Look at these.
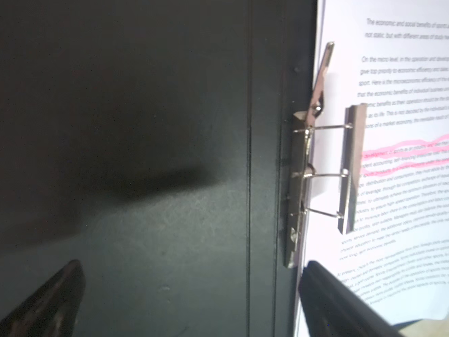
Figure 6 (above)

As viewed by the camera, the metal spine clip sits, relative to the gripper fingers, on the right.
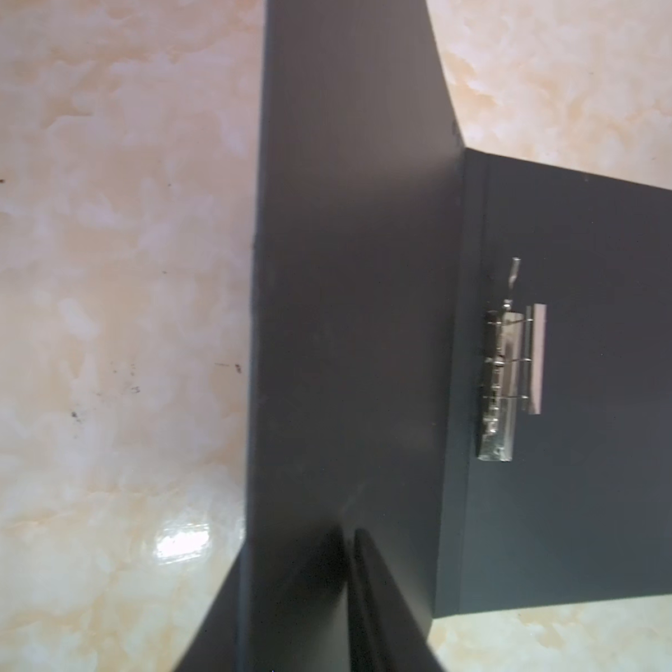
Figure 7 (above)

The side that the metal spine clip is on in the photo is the right.
